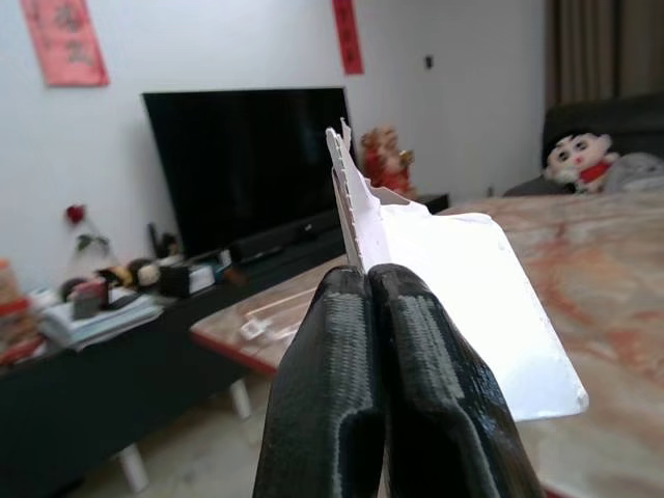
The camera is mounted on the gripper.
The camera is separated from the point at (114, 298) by 1152 millimetres.
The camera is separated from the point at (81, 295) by 1093 millimetres.
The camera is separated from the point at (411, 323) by 69 millimetres.
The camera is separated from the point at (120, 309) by 1108 millimetres.
